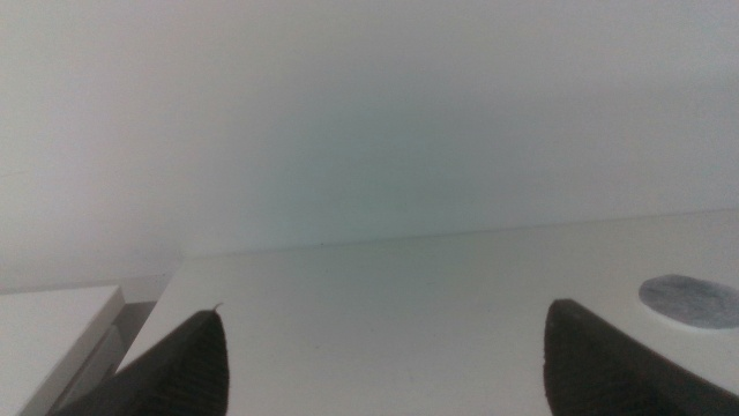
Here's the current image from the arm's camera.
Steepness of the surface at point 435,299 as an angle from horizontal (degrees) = 0°
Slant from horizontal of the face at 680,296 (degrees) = 2°
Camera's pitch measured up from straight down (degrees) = 69°
